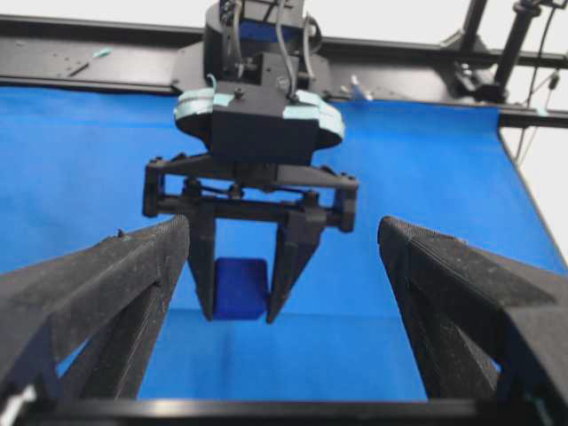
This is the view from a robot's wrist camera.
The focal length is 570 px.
[request] Judge whether point [513, 128] lies more than 39 inches away from the camera.
[reply] nope
[request] If I drew a straight line from point [504, 86] to point [513, 128], how long would it be? Round it. Say it as you would aloud.
[reply] four inches
[request] Estimate how far from the lens point [504, 86] is. Round it. Say it as you would aloud.
[reply] thirty-one inches
[request] hey which is further back, point [209, 204] or point [161, 370]
[reply] point [161, 370]
[request] What's the camera depth reading for point [331, 294]? Round it. Say it as you would aloud.
[reply] twenty inches
[request] Estimate the distance between the camera and point [117, 89]. Round it. Say it as you would aloud.
[reply] twenty-eight inches
[request] Compute the depth of point [355, 108] in camera coordinates. Round it. Say it as you would aloud.
[reply] twenty-eight inches
